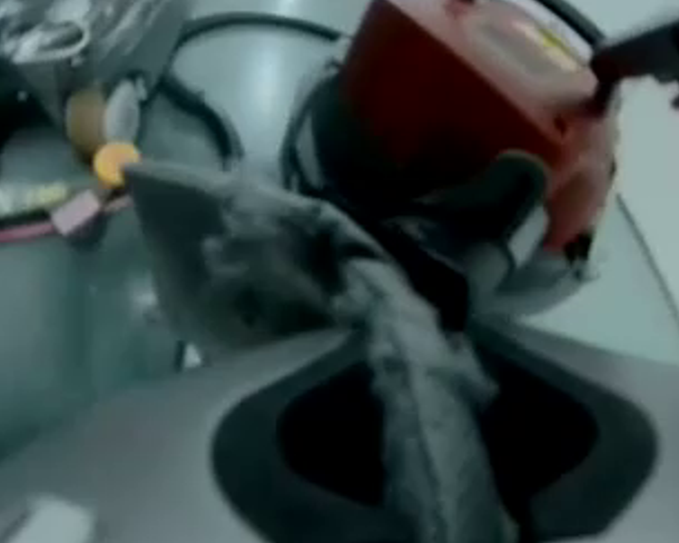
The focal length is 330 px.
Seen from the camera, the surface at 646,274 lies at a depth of 26.6 inches.
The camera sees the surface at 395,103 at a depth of 5.7 inches.
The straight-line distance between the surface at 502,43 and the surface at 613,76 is 2.7 inches.
